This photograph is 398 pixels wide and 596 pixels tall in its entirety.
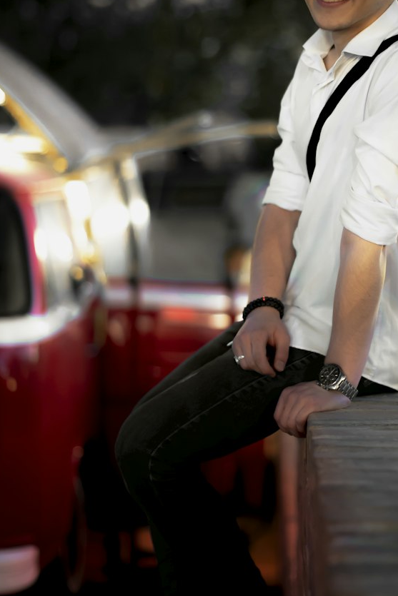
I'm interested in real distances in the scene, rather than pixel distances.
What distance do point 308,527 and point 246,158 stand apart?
1033 inches

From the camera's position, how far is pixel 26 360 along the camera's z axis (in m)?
4.19

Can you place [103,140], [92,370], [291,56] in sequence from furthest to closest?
[291,56]
[103,140]
[92,370]

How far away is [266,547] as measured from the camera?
18.7 feet

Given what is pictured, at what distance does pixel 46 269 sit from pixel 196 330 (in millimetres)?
1340

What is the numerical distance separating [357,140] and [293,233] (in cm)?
42

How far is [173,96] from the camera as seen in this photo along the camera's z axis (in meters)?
22.3

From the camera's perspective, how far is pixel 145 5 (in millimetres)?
20501

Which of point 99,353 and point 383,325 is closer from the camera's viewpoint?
point 383,325

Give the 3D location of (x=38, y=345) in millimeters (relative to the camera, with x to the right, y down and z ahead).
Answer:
(-599, 176, 4232)

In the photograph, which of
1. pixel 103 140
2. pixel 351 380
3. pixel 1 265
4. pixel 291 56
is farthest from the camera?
pixel 291 56

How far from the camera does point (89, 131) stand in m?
6.32

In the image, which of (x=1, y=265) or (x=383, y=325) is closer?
(x=383, y=325)

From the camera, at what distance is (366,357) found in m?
2.65

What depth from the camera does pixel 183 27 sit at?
20346 mm

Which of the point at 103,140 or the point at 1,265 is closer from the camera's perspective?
the point at 1,265

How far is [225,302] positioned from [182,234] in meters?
6.22

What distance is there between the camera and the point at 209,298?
5.61 m

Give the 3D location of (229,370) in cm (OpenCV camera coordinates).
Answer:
(7, 17, 271)

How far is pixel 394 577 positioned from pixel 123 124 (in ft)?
90.5

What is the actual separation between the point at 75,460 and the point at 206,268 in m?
5.43

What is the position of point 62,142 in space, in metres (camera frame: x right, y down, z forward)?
(-0.65, -0.74, 5.35)

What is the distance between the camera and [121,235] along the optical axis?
624 cm
